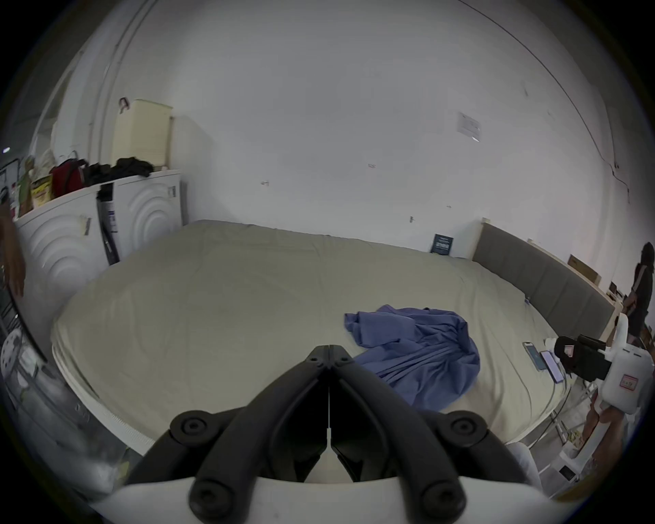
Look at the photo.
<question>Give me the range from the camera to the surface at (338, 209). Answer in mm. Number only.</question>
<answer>1220</answer>
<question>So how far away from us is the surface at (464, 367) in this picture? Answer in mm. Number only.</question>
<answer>335</answer>
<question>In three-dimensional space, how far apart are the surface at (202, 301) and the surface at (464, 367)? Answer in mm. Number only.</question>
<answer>694</answer>
